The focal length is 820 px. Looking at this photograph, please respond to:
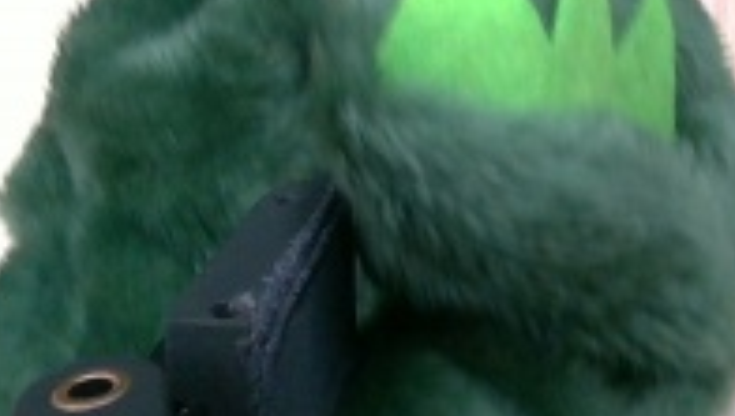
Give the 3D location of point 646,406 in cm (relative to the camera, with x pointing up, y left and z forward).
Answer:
(-2.1, -3.0, 8.4)

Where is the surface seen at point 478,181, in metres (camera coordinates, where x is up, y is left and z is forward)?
(0.003, -0.011, 0.082)

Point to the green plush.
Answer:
(369, 256)

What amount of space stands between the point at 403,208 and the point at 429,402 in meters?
0.021

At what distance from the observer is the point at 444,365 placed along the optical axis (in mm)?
88

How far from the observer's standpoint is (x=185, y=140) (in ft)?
0.333

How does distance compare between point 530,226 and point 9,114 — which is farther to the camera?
point 9,114

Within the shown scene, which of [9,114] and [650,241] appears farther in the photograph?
[9,114]

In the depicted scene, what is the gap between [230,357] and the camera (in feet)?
0.225

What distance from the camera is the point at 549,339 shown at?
8.4 centimetres

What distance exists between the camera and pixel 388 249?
8.7 centimetres

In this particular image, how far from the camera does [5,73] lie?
0.250 metres

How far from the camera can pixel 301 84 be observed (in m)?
0.096

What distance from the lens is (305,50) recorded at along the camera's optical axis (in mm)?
96

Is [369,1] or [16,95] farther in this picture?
[16,95]

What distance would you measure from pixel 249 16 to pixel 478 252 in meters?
0.040
